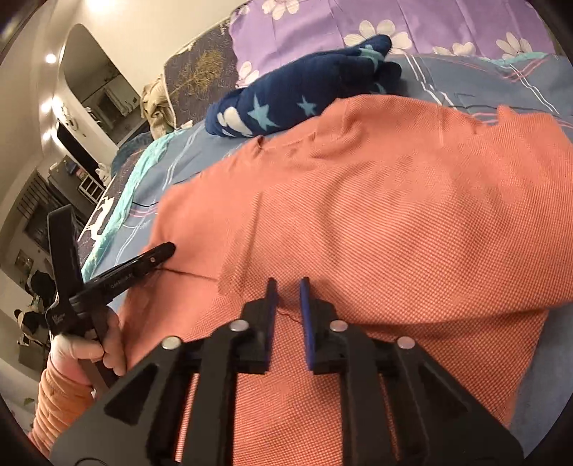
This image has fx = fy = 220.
Q: Work out how far point (x=295, y=253) is from the camera's viewpoint. In metres, please. Answer in JSON.
A: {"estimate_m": 0.146}
Q: From where the camera sits, does point (x=157, y=167) lie nearer than point (x=379, y=265)? Answer in JSON.
A: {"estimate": false}
Q: If you measured straight from point (x=364, y=71) to point (x=379, y=265) with a ruler, what would you get? In metres, please. Answer in JSON.
A: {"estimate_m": 0.232}
Q: Depth of point (x=364, y=71) from the viewer? In metres, please. Answer in JSON.
A: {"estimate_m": 0.204}
Q: Is point (x=447, y=111) at less than 0.3 meters from the camera? Answer in JSON.
A: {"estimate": true}
Q: Work out how far point (x=295, y=253) is from point (x=130, y=110). In metres, please. Answer in JSON.
A: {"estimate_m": 4.364}
